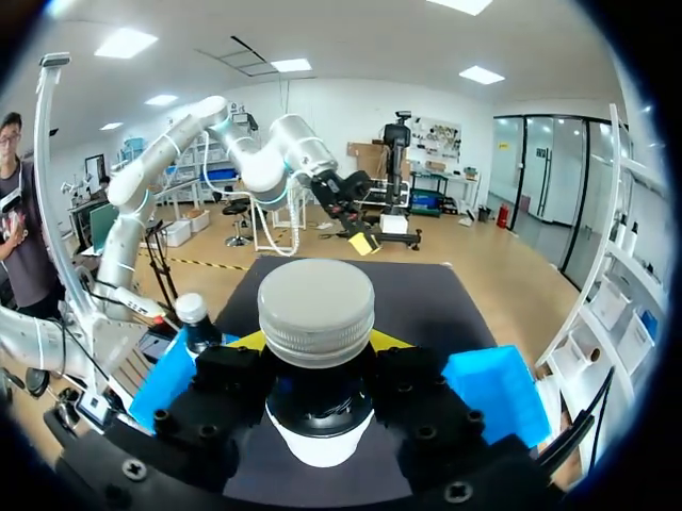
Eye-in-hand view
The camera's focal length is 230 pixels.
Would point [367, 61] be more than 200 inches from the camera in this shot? Nope.
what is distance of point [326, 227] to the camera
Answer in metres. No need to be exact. The camera is 3.14 metres from point [326, 227].
